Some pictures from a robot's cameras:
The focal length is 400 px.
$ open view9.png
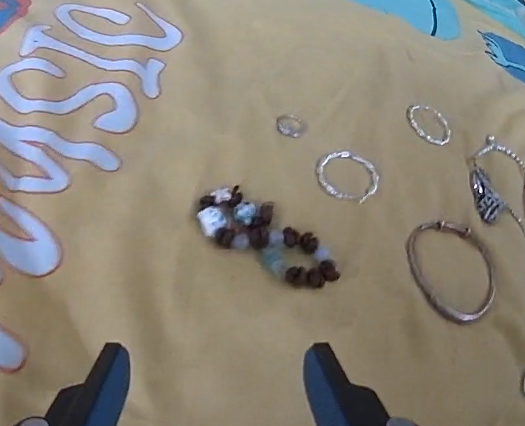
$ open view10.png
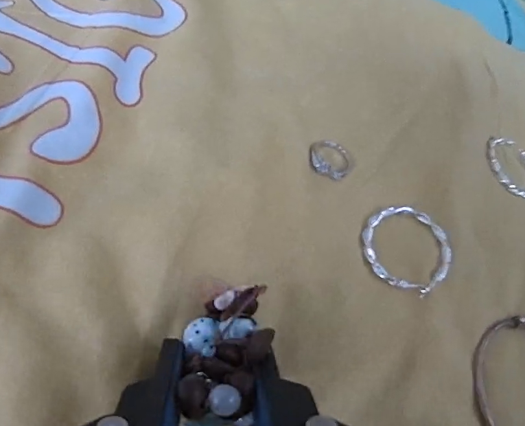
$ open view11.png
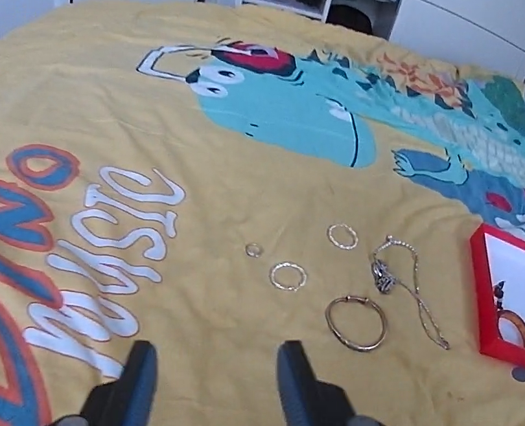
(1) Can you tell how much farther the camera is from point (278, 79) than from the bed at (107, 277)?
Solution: ~441 mm
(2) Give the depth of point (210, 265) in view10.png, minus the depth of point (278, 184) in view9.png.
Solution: -95 mm
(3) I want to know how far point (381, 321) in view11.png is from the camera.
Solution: ~417 mm
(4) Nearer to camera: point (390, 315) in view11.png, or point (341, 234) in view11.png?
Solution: point (390, 315) in view11.png
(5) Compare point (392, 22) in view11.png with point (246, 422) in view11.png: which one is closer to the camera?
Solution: point (246, 422) in view11.png
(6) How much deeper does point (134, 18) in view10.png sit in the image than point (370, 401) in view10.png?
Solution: ~67 mm
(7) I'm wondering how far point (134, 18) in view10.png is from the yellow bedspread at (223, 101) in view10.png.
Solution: ~77 mm
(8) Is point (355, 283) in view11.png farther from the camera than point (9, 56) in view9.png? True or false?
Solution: true
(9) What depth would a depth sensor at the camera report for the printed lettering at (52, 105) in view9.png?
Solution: ~216 mm
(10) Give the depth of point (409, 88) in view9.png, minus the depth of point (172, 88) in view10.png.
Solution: 141 mm
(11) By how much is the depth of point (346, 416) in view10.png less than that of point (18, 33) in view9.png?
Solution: 129 mm
